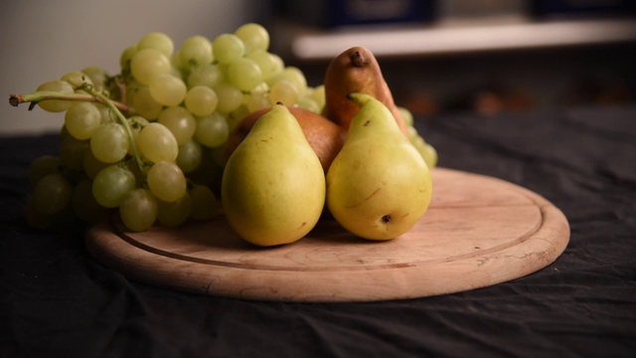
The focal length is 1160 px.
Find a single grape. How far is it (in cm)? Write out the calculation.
Position in the image: (139, 210)
Opposite edges: (135, 231), (142, 188)
Span in pixels = √((142 − 135)² + (231 − 188)²) = 44 px
Real span ≈ 2.6 cm
Distance = focal length × real span / span in pixels = 1160 × 2.6 / 44 = 68.5 cm
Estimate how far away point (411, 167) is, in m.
0.674
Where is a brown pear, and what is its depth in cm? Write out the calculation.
Position in the image: (310, 127)
Opposite edges: (235, 127), (344, 137)
Span in pixels = √((344 − 235)² + (137 − 127)²) = 109 px
Real span ≈ 6.8 cm
Distance = focal length × real span / span in pixels = 1160 × 6.8 / 109 = 72.4 cm
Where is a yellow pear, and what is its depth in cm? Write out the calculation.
Position in the image: (378, 176)
Opposite edges: (370, 95), (384, 239)
Span in pixels = √((384 − 370)² + (239 − 95)²) = 145 px
Real span ≈ 8.4 cm
Distance = focal length × real span / span in pixels = 1160 × 8.4 / 145 = 67.2 cm
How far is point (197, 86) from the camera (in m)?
0.766
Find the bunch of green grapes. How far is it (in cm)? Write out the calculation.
Position in the image: (157, 127)
Opposite edges: (26, 211), (279, 59)
Span in pixels = √((279 − 26)² + (211 − 59)²) = 295 px
Real span ≈ 19.1 cm
Distance = focal length × real span / span in pixels = 1160 × 19.1 / 295 = 75.1 cm
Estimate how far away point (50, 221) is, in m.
0.748
